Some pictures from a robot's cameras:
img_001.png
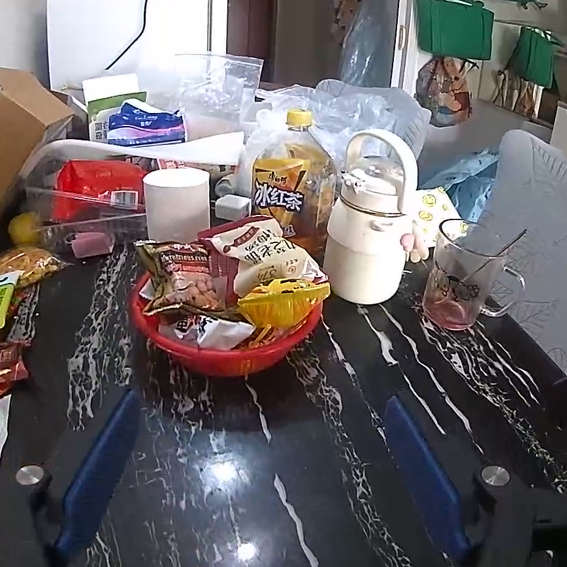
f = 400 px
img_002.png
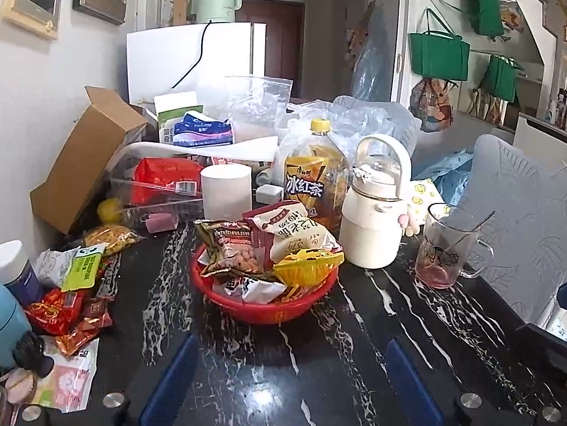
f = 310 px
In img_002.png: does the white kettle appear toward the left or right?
right
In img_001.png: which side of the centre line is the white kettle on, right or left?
right
